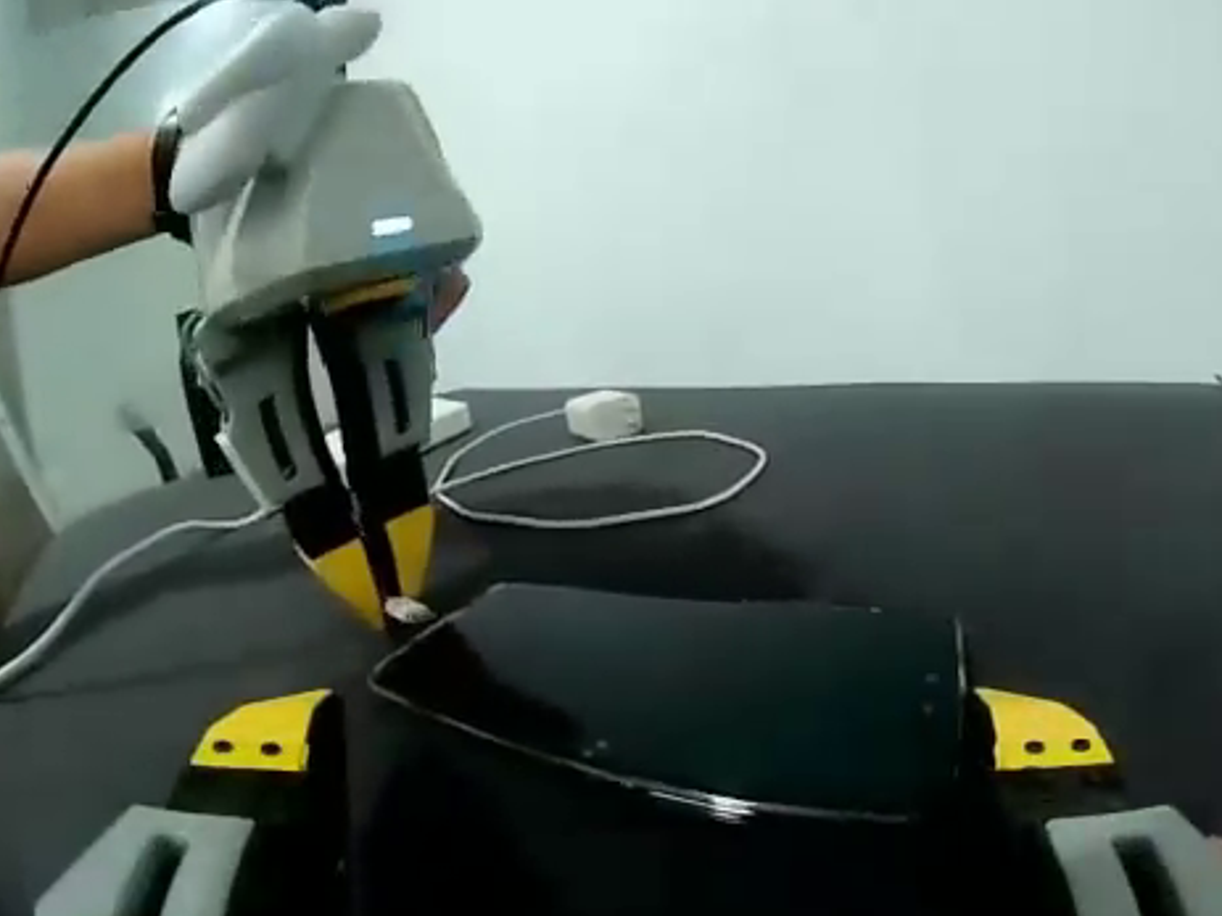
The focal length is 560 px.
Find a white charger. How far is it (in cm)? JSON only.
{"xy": [603, 418], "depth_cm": 42.2}
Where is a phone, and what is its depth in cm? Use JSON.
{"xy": [663, 735], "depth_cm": 11.4}
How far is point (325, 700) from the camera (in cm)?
9.5
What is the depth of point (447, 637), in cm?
16.6
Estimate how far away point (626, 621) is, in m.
0.17
